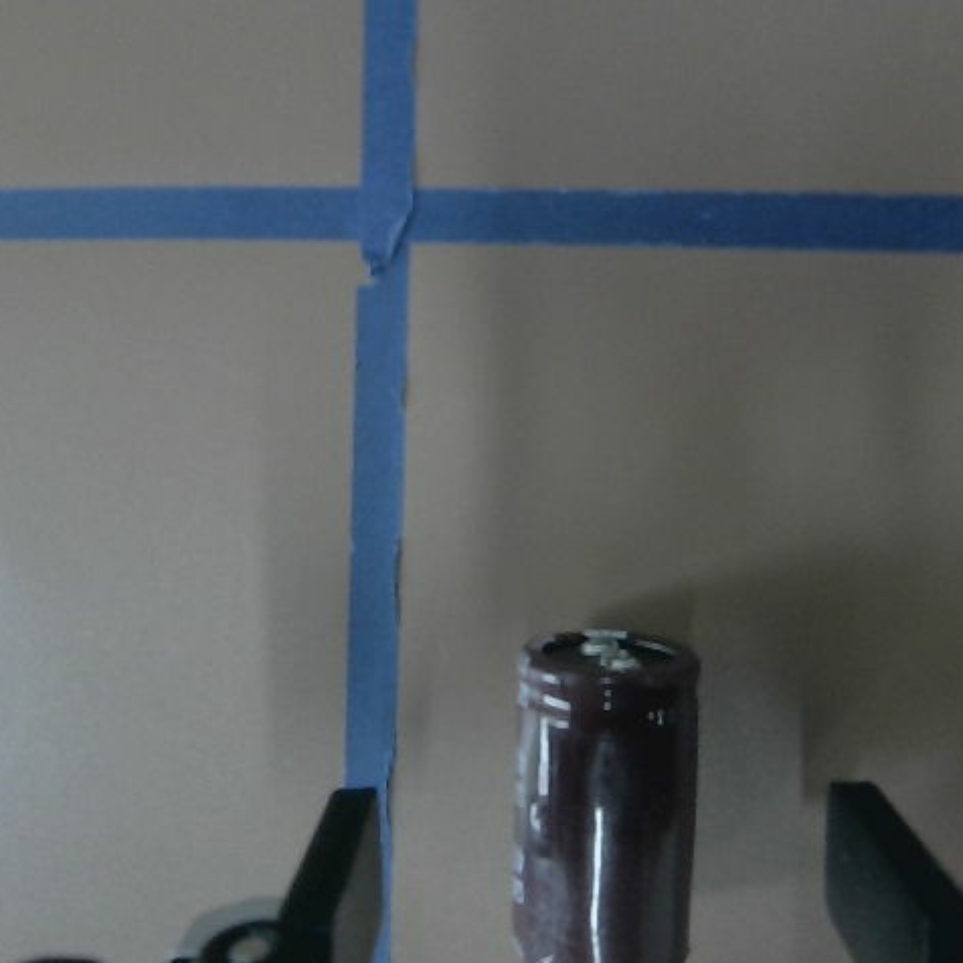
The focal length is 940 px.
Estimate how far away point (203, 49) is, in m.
0.174
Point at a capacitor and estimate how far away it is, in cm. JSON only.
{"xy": [607, 696], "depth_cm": 14.6}
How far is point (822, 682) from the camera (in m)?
0.167
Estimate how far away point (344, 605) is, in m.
0.178
